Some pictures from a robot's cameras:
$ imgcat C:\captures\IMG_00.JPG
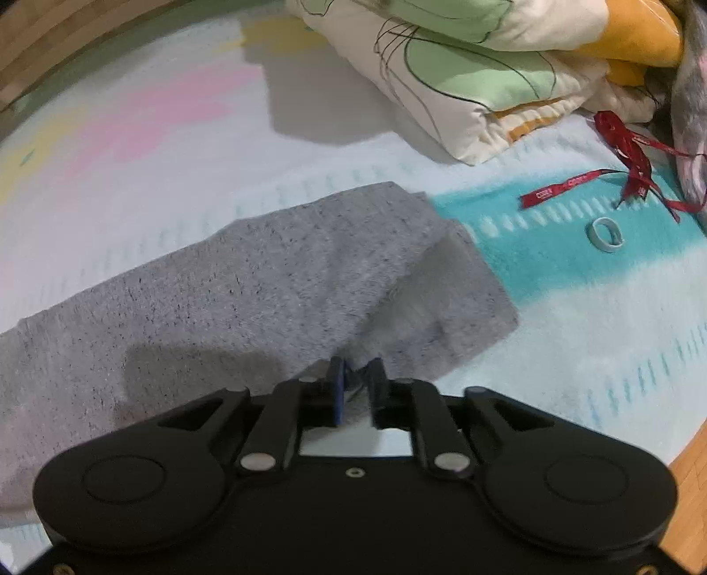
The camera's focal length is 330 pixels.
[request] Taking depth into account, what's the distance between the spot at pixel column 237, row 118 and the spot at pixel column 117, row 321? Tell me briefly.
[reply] ~23.5 centimeters
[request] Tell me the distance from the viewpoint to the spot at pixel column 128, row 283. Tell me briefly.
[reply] Roughly 19.6 centimeters from the viewpoint.
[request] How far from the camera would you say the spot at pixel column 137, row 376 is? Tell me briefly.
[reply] Close to 16.5 centimeters.
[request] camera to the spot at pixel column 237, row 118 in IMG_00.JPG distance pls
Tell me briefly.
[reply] Close to 29.0 centimeters.
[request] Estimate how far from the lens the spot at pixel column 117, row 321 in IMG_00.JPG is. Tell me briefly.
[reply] 18.1 centimeters or so.
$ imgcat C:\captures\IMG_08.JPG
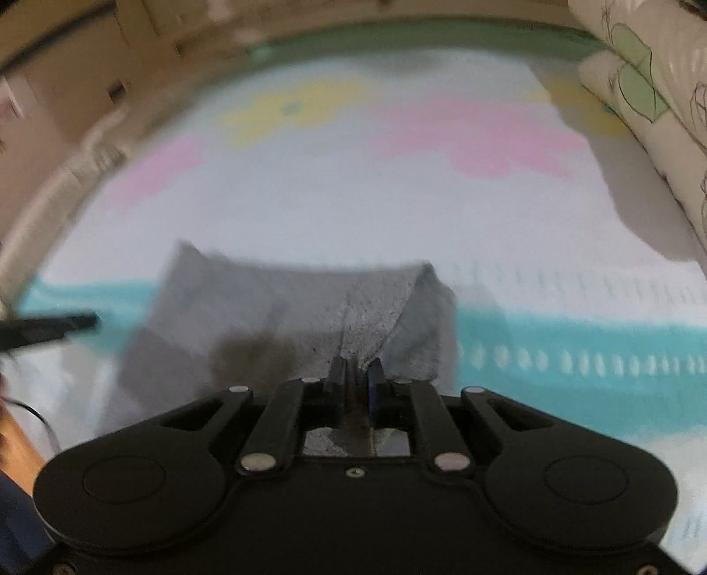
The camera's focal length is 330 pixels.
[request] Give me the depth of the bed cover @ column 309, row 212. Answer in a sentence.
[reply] That's 36.2 centimeters.
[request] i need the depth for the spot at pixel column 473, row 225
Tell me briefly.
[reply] Around 30.3 centimeters.
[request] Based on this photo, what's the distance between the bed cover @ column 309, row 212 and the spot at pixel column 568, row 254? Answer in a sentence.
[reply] They're about 27.6 centimeters apart.
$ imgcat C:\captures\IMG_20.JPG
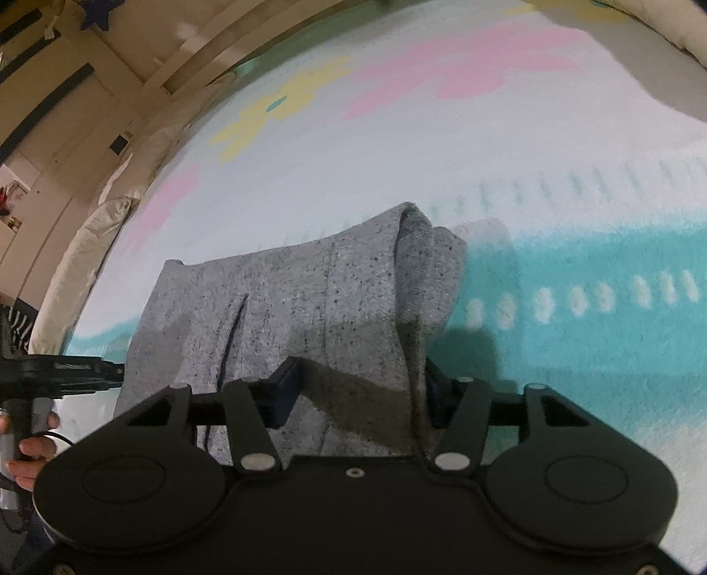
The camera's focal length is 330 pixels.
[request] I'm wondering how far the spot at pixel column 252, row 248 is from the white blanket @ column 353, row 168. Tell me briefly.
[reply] Estimated: 11.7 centimeters.
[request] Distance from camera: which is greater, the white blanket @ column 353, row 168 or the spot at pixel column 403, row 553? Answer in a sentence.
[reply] The white blanket @ column 353, row 168 is further away.
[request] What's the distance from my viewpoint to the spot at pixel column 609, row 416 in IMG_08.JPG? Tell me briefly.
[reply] Approximately 17.5 centimeters.
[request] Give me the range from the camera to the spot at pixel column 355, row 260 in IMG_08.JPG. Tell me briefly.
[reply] Depth: 30.5 centimeters.
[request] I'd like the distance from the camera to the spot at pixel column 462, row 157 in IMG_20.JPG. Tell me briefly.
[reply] Close to 21.5 centimeters.
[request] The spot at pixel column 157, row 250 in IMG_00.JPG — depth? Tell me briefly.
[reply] 22.1 centimeters or so.
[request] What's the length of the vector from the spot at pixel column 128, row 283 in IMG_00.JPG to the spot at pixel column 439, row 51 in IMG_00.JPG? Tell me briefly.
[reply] About 27.9 centimeters apart.
